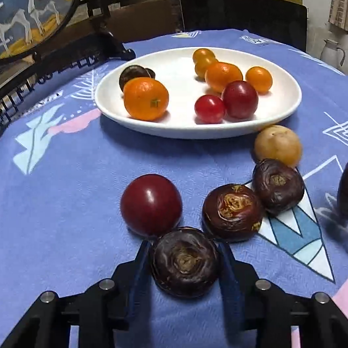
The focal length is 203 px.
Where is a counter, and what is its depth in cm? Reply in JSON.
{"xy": [39, 217], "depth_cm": 15.5}
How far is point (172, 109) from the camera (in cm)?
21.3
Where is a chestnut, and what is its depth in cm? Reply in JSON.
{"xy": [186, 262], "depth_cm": 10.5}
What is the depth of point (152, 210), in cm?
11.4
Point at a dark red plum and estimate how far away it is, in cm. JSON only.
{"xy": [151, 204], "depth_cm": 11.5}
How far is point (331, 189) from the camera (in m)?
0.146
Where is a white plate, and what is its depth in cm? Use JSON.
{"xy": [285, 112], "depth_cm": 15.4}
